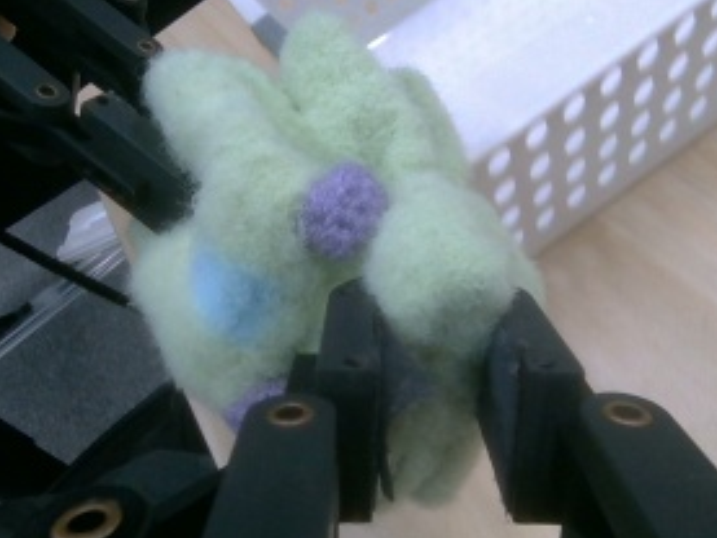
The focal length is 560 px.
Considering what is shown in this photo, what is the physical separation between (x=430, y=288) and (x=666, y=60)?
157 mm

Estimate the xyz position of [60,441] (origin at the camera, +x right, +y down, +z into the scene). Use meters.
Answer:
(-0.601, 0.349, 1.136)

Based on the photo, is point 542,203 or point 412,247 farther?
point 542,203

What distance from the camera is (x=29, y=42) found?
178 mm

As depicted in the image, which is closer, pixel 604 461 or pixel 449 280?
pixel 604 461

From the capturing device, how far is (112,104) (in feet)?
0.466

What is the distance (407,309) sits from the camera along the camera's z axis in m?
0.082

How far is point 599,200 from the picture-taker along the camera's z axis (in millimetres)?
228

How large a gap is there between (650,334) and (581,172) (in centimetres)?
6.5

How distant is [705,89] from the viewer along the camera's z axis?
0.211 metres

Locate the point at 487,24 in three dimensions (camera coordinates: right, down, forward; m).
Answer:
(0.075, -0.141, 0.325)

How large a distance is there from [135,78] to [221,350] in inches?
4.22

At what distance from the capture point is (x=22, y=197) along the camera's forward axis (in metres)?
1.365

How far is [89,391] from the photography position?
3.870ft

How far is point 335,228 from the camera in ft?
0.288

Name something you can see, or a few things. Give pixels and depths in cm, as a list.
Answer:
- toy (330, 247): 8.8 cm

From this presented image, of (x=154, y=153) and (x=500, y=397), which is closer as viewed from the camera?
(x=500, y=397)
